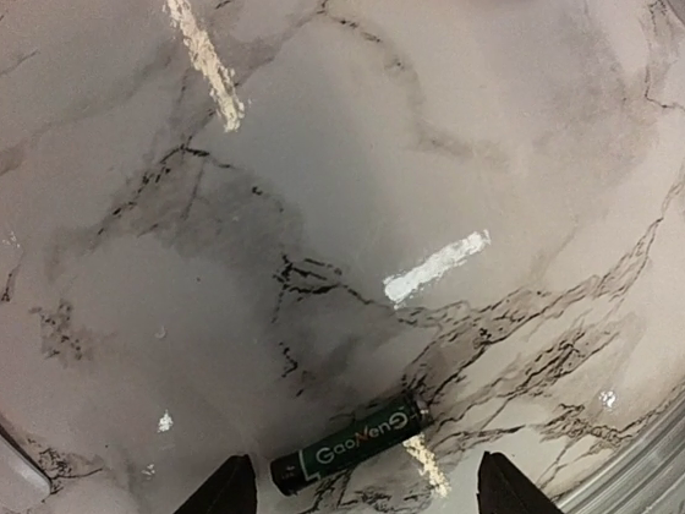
The estimated depth of the spot at <26, 422> from the camera is 8.3 cm.
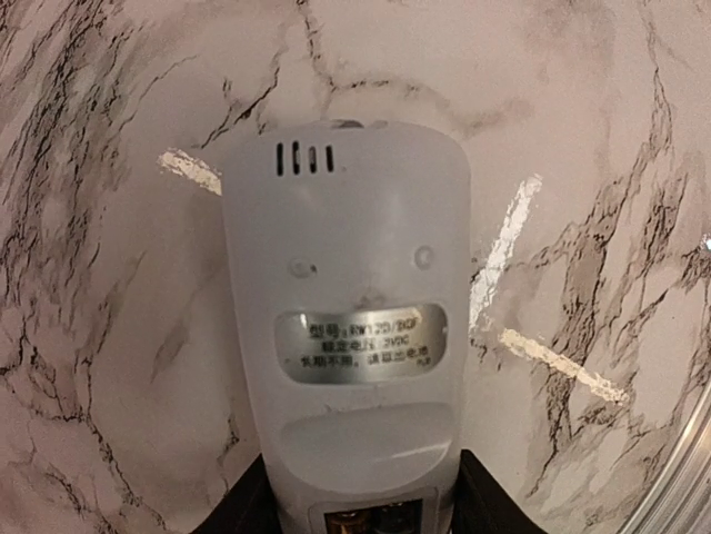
The estimated depth of the spot at <503, 244> from the camera is 9.5 cm.
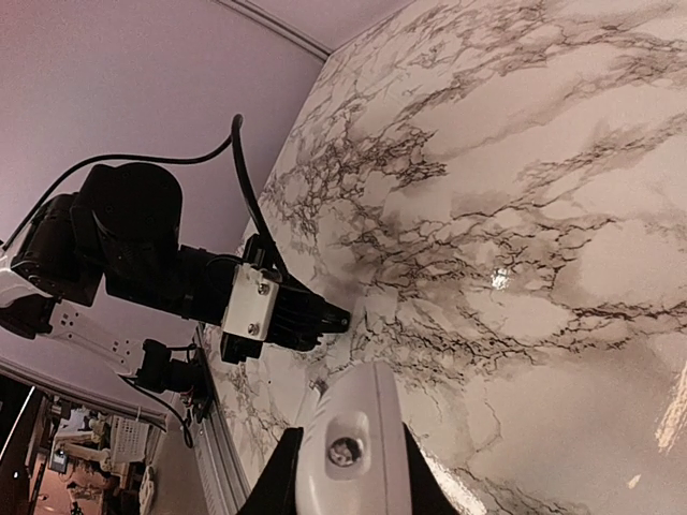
The estimated depth of the spot at <173, 344> from the camera is 83.3 cm.
